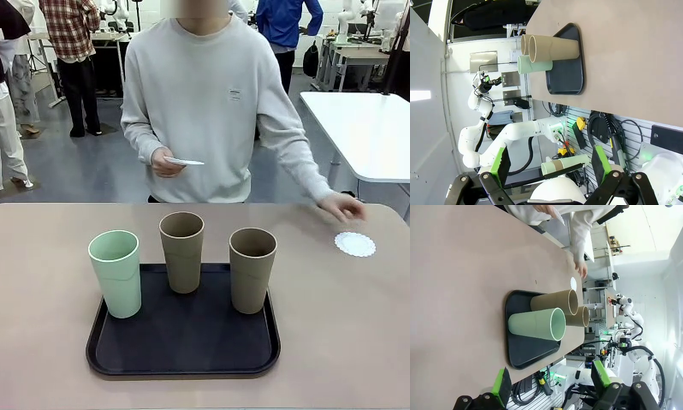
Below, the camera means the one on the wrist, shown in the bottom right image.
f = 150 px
Prompt: narrower than 0.1 m, the mint cup at [536, 323]? True or false?
Response: true

Prompt: What's the depth to the coaster at [573, 283]? Tell me briefly.
Response: Estimated at 0.950 m.

Prompt: How long is the mint cup at [536, 323], as best you can tell? Answer in a sentence.
Response: I make the mint cup at [536, 323] about 0.172 m.

Prompt: Which is further into the scene, the mint cup at [536, 323] or the tray at [521, 349]? Tell me briefly.
Response: The tray.

